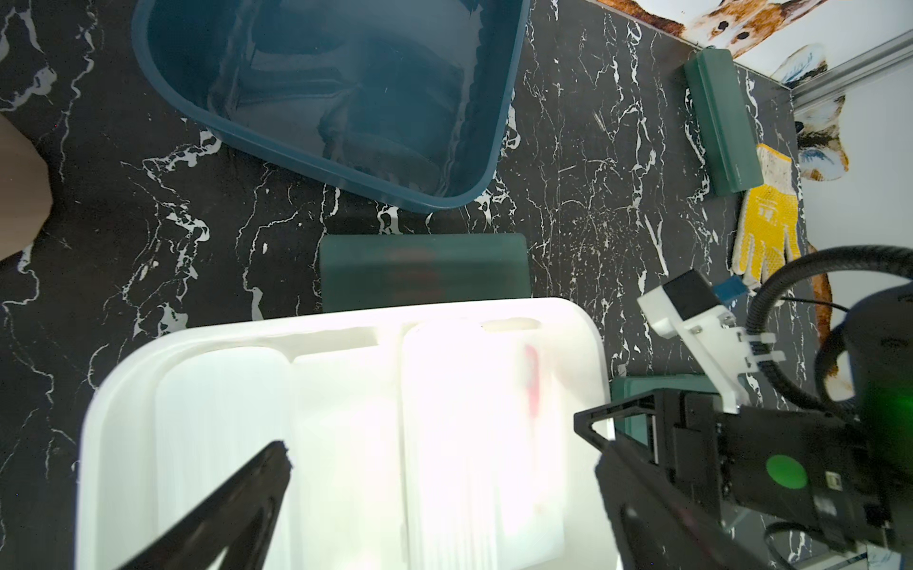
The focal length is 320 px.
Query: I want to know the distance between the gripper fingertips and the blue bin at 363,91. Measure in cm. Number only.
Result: 31.3
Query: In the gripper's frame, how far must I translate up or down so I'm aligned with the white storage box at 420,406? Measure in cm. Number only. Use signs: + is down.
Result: 12.2
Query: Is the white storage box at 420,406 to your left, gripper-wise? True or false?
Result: true
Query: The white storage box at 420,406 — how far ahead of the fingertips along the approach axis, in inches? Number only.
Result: 5.1
